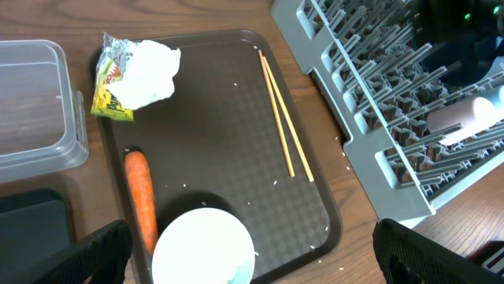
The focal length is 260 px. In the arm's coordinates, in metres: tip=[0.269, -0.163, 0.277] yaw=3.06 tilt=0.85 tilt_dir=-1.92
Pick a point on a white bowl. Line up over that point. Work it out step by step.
White bowl: pixel (203, 252)
Where the gripper would land: (192, 235)
Gap right in the picture ~ 0.018 m
Gap up in the picture ~ -0.020 m
Picture right, in the arm's axes = (cos(yaw), sin(yaw)) = (cos(3.06), sin(3.06)) = (-0.997, 0.082)
Picture up, in the arm's axes = (-sin(yaw), cos(yaw)) = (-0.082, -0.997)
Move = gap right * picture right + gap up * picture up = 0.018 * (-0.997, 0.082) + (-0.020) * (-0.082, -0.997) = (-0.016, 0.021) m
Target = tip + move = (0.269, -0.163) + (-0.016, 0.021) = (0.253, -0.142) m
Distance to move = sqrt((-0.016)**2 + 0.021**2) = 0.026 m
Lined up already (within 0.02 m)? 0.026 >= 0.02, so no
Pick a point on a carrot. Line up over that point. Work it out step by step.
Carrot: pixel (135, 161)
Where the gripper would land: (192, 235)
Gap right in the picture ~ -0.081 m
Gap up in the picture ~ 0.090 m
Picture right, in the arm's axes = (cos(yaw), sin(yaw)) = (cos(3.06), sin(3.06)) = (-0.997, 0.082)
Picture up, in the arm's axes = (-sin(yaw), cos(yaw)) = (-0.082, -0.997)
Move = gap right * picture right + gap up * picture up = -0.081 * (-0.997, 0.082) + 0.090 * (-0.082, -0.997) = (0.073, -0.096) m
Target = tip + move = (0.269, -0.163) + (0.073, -0.096) = (0.342, -0.259) m
Distance to move = sqrt(0.073**2 + (-0.096)**2) = 0.121 m
Lined up already (within 0.02 m)? 0.121 >= 0.02, so no
